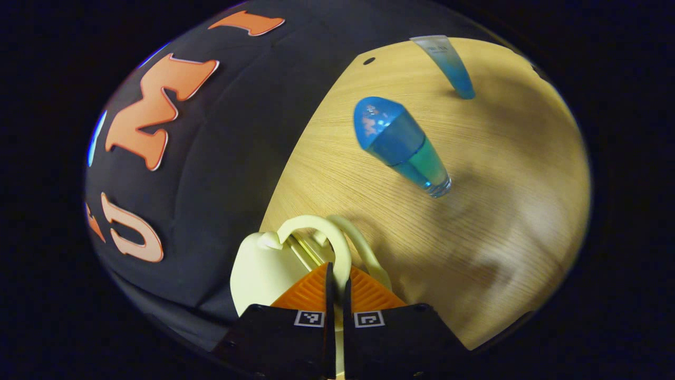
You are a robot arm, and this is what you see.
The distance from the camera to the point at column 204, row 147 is 33.7 cm.
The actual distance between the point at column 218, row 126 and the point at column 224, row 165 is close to 12.7 cm.
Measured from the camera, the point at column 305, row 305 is 7.8 cm away.
